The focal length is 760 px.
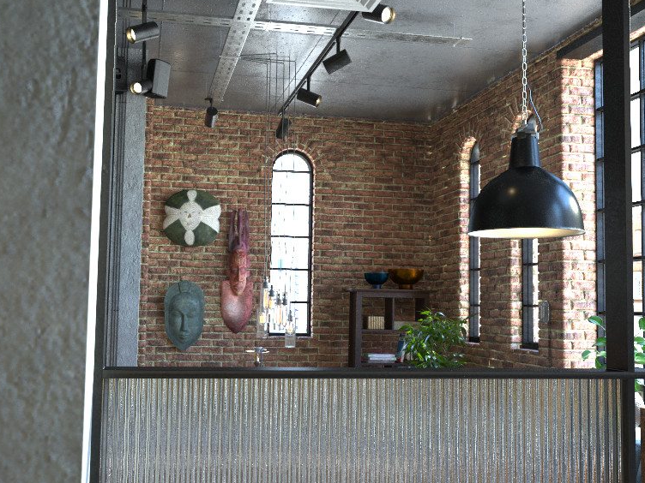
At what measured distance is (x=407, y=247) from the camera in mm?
7326

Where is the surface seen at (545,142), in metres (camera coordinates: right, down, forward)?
(1.54, -0.69, 5.37)

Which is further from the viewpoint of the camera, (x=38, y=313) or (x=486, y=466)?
(x=486, y=466)

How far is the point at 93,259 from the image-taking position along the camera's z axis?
2.70 ft

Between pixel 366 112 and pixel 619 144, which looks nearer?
pixel 619 144

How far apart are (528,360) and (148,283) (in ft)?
10.9

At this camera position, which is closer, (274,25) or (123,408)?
(123,408)

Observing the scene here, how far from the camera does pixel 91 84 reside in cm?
80

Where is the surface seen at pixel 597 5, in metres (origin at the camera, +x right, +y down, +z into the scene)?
(1.62, -1.40, 4.62)

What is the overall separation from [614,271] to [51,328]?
2.56 ft

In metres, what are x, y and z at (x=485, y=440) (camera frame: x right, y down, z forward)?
(0.22, 0.27, 1.03)

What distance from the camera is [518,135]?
3.57 m

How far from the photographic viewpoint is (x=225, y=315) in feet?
22.4

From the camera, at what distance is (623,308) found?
3.57 feet

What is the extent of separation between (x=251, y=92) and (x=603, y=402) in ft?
18.7

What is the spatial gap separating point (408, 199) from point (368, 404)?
645 cm

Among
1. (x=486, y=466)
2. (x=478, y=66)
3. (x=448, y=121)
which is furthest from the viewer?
(x=448, y=121)

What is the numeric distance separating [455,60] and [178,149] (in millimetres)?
2652

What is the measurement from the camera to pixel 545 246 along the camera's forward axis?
531 centimetres

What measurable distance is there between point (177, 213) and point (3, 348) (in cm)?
603

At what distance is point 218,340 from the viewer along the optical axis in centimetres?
682

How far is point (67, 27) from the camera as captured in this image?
803 millimetres

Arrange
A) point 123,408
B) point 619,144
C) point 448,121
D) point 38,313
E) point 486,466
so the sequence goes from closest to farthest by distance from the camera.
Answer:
point 38,313
point 123,408
point 486,466
point 619,144
point 448,121
